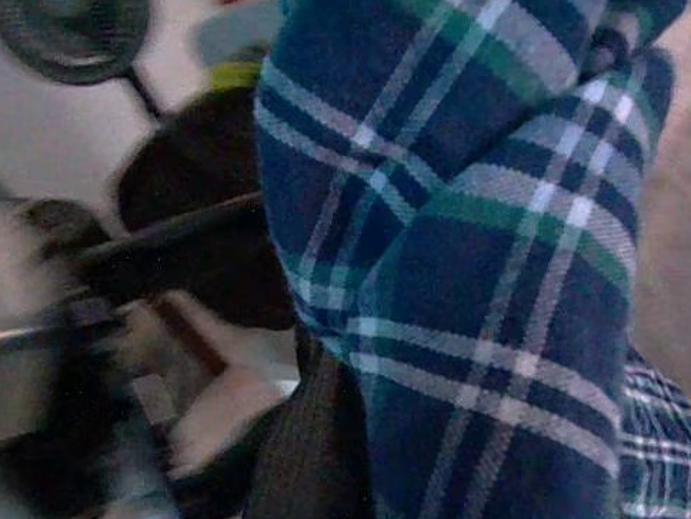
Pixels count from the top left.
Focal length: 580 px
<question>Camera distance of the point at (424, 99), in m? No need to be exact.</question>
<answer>0.06 m</answer>
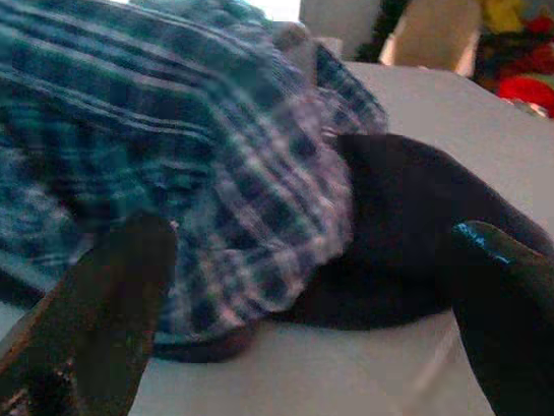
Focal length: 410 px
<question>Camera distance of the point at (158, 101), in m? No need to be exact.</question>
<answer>0.14 m</answer>
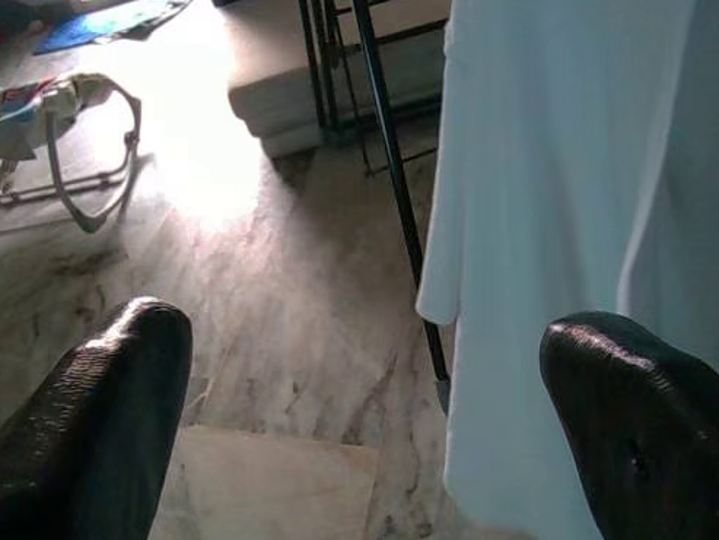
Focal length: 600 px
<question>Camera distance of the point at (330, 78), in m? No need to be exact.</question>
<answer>1.27 m</answer>
